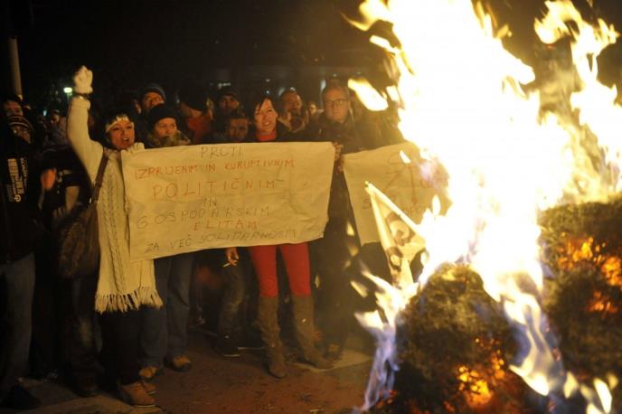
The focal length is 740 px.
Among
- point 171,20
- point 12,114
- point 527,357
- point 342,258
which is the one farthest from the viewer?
point 171,20

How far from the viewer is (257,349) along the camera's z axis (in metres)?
7.37

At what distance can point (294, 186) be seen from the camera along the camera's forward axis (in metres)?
6.96

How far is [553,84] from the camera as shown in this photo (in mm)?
12414

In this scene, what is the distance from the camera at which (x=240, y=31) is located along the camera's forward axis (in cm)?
2514

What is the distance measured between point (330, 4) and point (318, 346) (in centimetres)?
1501

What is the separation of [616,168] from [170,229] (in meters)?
3.75

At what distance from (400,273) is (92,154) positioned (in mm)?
2596

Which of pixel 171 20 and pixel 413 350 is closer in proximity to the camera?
pixel 413 350

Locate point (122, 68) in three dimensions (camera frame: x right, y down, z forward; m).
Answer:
(-5.65, -4.16, 22.20)

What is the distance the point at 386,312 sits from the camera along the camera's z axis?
13.7ft

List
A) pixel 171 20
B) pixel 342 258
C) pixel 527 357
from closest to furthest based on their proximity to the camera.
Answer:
pixel 527 357
pixel 342 258
pixel 171 20

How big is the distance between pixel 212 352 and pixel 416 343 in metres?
3.90

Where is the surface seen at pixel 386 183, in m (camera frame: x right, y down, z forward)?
(0.73, -0.23, 7.18)

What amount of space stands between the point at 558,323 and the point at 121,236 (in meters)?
3.65

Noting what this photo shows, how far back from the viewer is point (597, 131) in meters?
6.72

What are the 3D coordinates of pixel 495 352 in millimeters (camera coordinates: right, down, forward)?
(931, 735, 3729)

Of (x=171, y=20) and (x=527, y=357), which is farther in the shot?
(x=171, y=20)

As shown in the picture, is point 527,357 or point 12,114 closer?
point 527,357

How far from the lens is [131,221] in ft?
20.2

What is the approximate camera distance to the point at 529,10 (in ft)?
44.9

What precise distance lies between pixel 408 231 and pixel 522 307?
99.1 inches

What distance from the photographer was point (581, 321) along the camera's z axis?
3.81m
